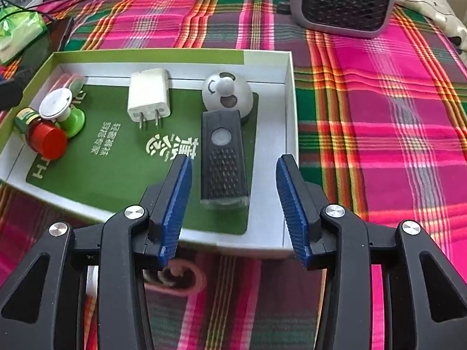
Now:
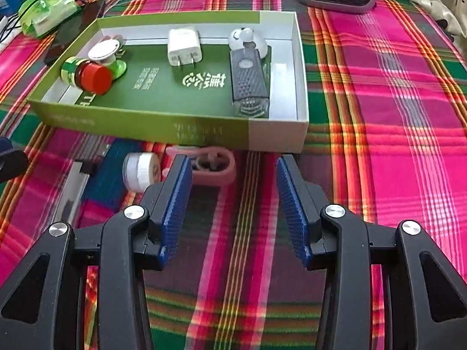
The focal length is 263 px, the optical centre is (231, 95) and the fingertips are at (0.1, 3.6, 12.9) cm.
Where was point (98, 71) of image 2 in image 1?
[48, 135]
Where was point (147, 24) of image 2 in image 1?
[110, 60]
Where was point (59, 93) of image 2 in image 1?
[14, 154]
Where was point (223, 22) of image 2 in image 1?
[198, 62]
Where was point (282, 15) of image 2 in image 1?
[273, 56]
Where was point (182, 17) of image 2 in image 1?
[149, 54]
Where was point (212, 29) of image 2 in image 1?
[186, 69]
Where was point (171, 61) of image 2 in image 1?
[133, 118]
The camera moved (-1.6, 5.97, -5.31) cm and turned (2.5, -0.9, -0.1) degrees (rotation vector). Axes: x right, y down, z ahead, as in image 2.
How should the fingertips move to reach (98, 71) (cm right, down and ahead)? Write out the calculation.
Same point in image 1: (48, 135)
Lens distortion: too large to triangulate
Depth by eye ≈ 21.8 cm
Right of the camera ≈ -12.2 cm
Down from the camera ≈ -2.2 cm
From the fingertips = (right, down, depth) - fingertips = (-12.2, -2.2, 21.8) - (0.1, 3.6, 12.9) = (-12.3, -5.8, 8.9) cm
Between the fingers? no
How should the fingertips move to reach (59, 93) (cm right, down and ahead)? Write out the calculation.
Same point in image 1: (14, 154)
Lens distortion: too large to triangulate
Depth by eye ≈ 23.1 cm
Right of the camera ≈ -17.9 cm
Down from the camera ≈ -0.3 cm
From the fingertips = (right, down, depth) - fingertips = (-17.9, -0.3, 23.1) - (0.1, 3.6, 12.9) = (-18.0, -3.9, 10.2) cm
Between the fingers? no
